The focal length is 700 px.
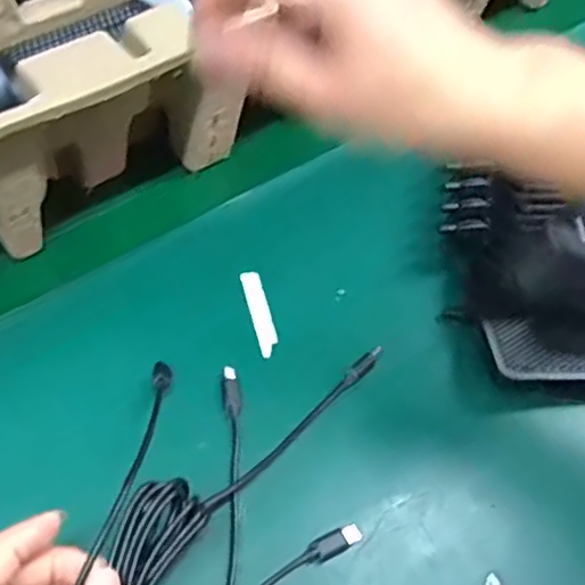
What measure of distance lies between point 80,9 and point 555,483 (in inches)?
15.41

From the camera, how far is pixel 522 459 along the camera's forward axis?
0.436m

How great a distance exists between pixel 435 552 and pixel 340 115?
278 mm

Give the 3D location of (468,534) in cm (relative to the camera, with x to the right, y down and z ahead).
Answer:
(10.7, 15.0, 43.2)

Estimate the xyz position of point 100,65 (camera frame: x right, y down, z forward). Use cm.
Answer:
(-9.3, -10.7, 34.2)

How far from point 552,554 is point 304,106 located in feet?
0.987

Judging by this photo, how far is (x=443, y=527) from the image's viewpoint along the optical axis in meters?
0.436

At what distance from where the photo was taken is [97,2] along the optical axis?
41.7 cm

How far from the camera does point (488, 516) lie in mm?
433

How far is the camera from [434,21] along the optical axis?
0.300m

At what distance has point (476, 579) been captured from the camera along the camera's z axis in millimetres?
423

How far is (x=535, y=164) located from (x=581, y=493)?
23.0 centimetres

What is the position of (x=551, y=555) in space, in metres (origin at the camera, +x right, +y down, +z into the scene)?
(0.151, 0.157, 0.420)

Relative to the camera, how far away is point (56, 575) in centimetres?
24.9

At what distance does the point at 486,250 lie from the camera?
0.424 metres

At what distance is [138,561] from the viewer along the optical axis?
0.258 metres
